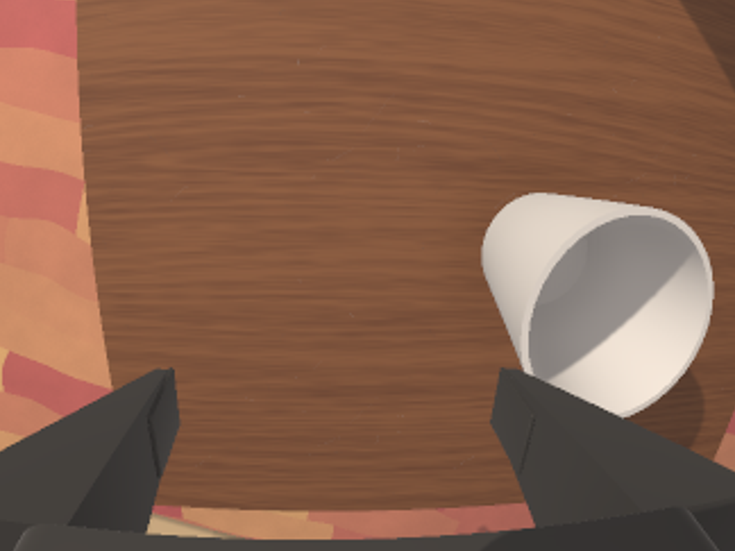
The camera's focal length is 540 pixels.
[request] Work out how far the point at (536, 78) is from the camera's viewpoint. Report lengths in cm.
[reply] 25.3
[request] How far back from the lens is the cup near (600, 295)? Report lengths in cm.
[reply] 26.7
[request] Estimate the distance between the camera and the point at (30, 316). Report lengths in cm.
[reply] 26.4
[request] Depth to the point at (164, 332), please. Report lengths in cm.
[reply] 27.6
